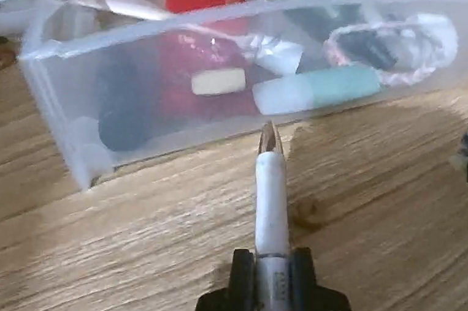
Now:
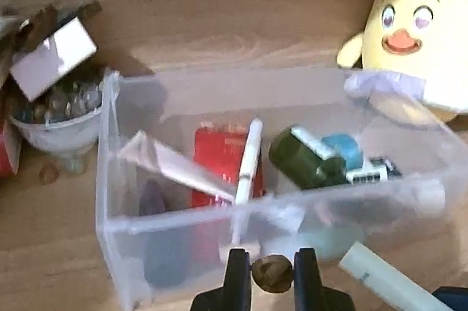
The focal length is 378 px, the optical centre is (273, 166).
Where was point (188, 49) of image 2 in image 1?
out of view
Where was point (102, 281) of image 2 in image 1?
[56, 159]
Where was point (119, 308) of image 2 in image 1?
[73, 186]
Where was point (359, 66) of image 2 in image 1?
out of view
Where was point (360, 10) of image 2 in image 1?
out of view
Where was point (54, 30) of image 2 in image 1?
out of view
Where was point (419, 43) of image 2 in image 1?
out of view
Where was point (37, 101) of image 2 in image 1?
out of view
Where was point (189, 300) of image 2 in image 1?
[160, 166]
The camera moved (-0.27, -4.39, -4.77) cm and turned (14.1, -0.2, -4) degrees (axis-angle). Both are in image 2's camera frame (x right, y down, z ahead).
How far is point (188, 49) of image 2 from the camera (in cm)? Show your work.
Match in image 1: out of view, so can't triangulate
Estimated depth ≈ 38.4 cm
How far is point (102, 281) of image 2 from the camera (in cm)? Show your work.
Match in image 1: (56, 159)
Lens distortion: too large to triangulate
Estimated depth ≈ 21.8 cm
